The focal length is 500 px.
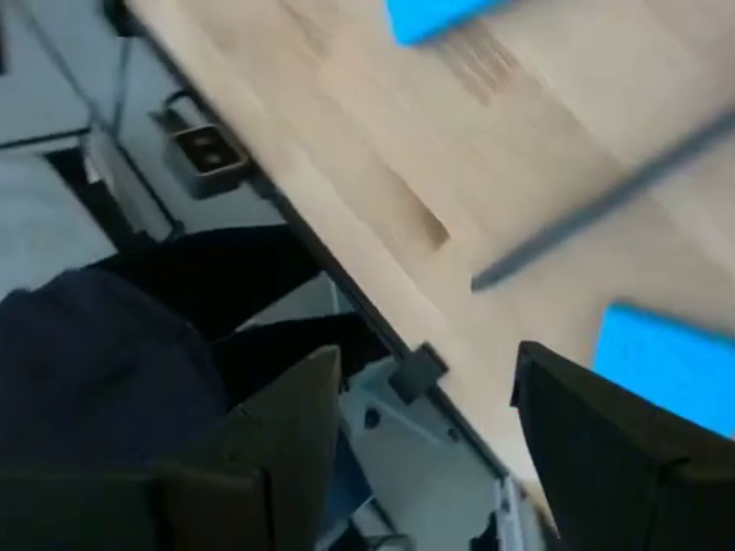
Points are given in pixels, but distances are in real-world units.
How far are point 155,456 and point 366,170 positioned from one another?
359mm

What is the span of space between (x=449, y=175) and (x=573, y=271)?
84 millimetres

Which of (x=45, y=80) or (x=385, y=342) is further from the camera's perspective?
(x=45, y=80)

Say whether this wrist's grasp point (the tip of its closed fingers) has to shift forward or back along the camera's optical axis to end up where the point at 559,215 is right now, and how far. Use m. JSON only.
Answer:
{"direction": "forward", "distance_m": 0.133}

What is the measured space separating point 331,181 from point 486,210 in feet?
0.384

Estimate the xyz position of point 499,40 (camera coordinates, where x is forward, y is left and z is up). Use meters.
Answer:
(0.229, -0.062, 0.109)

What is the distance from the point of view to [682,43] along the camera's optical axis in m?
0.184

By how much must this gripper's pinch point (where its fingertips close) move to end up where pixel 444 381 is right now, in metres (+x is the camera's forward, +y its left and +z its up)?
(0.235, -0.042, -0.055)

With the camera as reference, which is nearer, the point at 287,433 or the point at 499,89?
the point at 287,433

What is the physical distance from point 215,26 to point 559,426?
368mm

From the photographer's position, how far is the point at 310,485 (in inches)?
3.07

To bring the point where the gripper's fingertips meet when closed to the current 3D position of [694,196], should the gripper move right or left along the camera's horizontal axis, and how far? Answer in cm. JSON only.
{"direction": "right", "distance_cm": 12.2}

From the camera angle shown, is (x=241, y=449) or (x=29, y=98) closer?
(x=241, y=449)

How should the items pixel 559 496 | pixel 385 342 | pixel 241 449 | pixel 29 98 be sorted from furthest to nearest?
1. pixel 29 98
2. pixel 385 342
3. pixel 559 496
4. pixel 241 449

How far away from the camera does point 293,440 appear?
68 millimetres

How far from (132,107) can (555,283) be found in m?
2.348

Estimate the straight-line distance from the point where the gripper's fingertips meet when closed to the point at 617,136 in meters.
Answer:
0.162

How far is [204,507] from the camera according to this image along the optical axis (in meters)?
0.043

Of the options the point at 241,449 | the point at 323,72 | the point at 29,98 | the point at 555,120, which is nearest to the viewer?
the point at 241,449

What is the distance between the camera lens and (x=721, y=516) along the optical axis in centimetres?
4.9

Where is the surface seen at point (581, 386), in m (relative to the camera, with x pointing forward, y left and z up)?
(0.081, -0.035, -0.018)

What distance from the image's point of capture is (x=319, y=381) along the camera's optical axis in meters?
0.084

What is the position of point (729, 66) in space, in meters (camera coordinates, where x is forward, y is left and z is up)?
(0.178, -0.133, 0.077)

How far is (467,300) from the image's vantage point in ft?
0.991

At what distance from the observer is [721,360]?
205mm

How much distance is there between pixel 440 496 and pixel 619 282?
163.0cm

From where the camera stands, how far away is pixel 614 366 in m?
0.239
